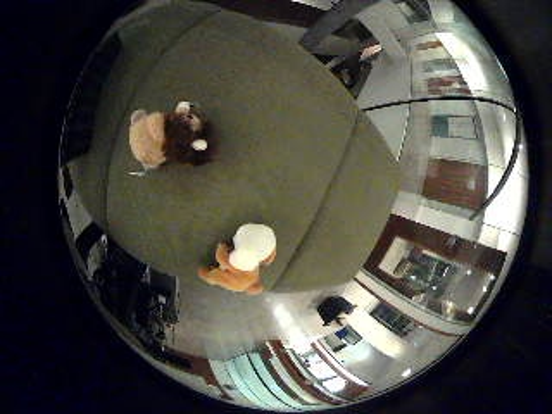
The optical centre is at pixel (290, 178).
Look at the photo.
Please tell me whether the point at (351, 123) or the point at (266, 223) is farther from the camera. The point at (351, 123)
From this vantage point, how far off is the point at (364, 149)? 41.9cm
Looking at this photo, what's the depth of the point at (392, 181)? 56.9cm
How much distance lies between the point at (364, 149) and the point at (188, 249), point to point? 59.9cm
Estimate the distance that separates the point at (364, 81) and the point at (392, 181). 476.9cm
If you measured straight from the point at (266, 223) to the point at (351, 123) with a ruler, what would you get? 38.2cm
